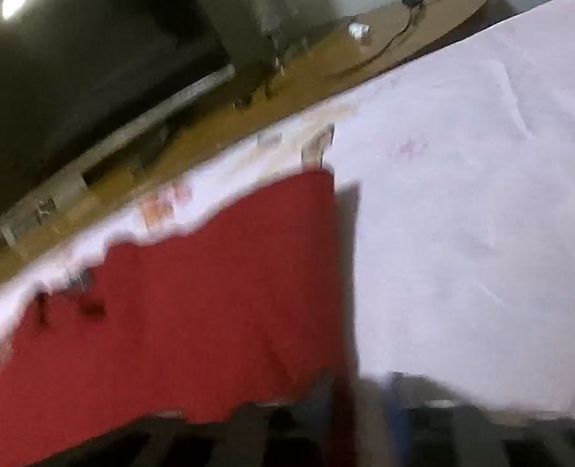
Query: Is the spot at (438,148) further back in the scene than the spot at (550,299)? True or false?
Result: True
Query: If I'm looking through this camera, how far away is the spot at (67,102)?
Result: 82.9 cm
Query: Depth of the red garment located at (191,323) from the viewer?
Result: 22.3 cm
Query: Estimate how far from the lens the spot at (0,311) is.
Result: 43.0 cm
